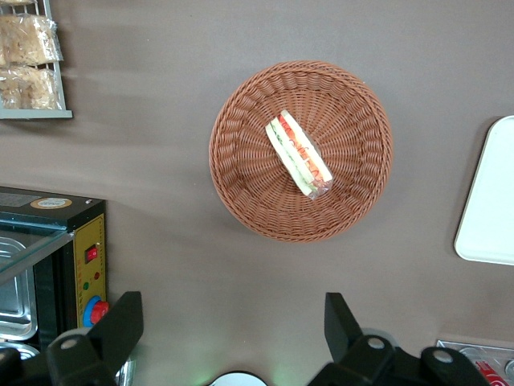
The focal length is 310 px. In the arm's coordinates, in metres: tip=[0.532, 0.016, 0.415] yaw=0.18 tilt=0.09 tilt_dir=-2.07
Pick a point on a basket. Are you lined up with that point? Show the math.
Basket: at (242, 161)
Spot straight below the gripper: (264, 173)
Offset right in the image: about -0.038 m
Offset up in the image: about 0.022 m
Image right, in the arm's axes = (cos(yaw), sin(yaw)) = (cos(0.18), sin(0.18)) = (0.984, 0.179)
Image up, in the arm's axes = (-sin(yaw), cos(yaw)) = (-0.179, 0.984)
Move = offset right * image right + offset up * image up = -0.038 * (0.984, 0.179) + 0.022 * (-0.179, 0.984) = (-0.041, 0.015) m
New position = tip + move = (0.532, 0.016) + (-0.041, 0.015) = (0.491, 0.031) m
Length of the move = sqrt((-0.041)^2 + 0.015^2) = 0.044 m
Lined up (within 0.02 m)? 0.044 >= 0.02, so no
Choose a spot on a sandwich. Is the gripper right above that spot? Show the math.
Sandwich: at (299, 155)
Spot straight below the gripper: (264, 173)
Offset right in the image: about 0.056 m
Offset up in the image: about 0.040 m
Image right, in the arm's axes = (cos(yaw), sin(yaw)) = (cos(0.18), sin(0.18)) = (0.984, 0.179)
Image up, in the arm's axes = (-sin(yaw), cos(yaw)) = (-0.179, 0.984)
Move = offset right * image right + offset up * image up = 0.056 * (0.984, 0.179) + 0.040 * (-0.179, 0.984) = (0.048, 0.049) m
New position = tip + move = (0.532, 0.016) + (0.048, 0.049) = (0.580, 0.065) m
Length of the move = sqrt(0.048^2 + 0.049^2) = 0.069 m
Lined up (within 0.02 m)? 0.069 >= 0.02, so no
